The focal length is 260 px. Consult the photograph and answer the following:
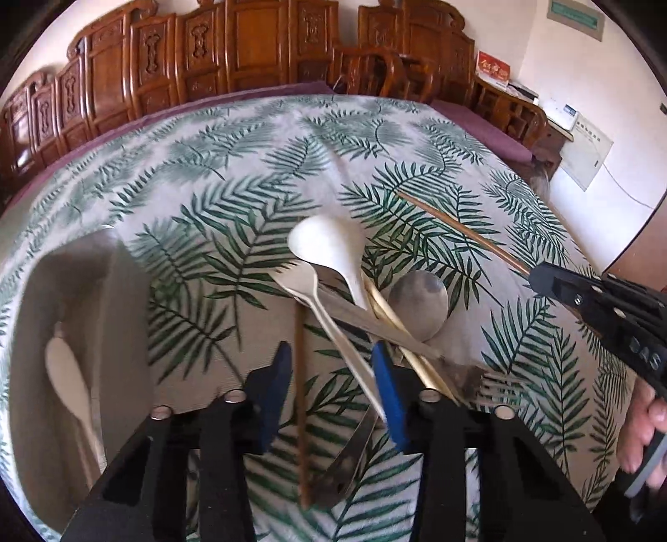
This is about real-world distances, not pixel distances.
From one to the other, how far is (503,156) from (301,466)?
1098 millimetres

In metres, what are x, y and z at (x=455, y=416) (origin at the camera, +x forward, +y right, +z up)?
(0.064, 0.037, -0.040)

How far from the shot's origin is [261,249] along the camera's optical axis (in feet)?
0.64

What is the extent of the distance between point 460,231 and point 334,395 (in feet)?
0.64

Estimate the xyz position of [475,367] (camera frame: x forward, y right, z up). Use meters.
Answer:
(0.154, 0.100, -0.059)

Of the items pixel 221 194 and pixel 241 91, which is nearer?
pixel 221 194

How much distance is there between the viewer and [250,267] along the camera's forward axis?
183 mm

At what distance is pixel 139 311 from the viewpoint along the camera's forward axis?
138 mm

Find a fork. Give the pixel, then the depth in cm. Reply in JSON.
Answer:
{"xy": [494, 384], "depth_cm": 14.7}

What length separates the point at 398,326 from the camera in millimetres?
157

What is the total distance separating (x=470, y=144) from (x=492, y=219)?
0.25m

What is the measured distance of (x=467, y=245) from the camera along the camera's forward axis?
0.22 m

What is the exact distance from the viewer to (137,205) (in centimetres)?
21.5

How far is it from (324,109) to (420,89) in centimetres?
43.1

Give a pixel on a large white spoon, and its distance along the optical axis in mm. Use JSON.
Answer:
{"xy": [323, 246], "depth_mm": 172}

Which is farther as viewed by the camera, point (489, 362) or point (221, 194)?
point (221, 194)

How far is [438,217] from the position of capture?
0.776ft

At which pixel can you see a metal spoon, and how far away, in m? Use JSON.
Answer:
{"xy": [419, 302], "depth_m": 0.161}

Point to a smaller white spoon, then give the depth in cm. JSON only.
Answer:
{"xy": [302, 284], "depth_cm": 15.8}

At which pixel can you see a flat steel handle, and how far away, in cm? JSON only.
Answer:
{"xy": [367, 323], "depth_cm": 15.6}

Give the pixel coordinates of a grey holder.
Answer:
(79,300)

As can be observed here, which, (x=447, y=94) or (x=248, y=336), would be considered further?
(x=447, y=94)

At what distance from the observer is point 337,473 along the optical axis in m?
0.11
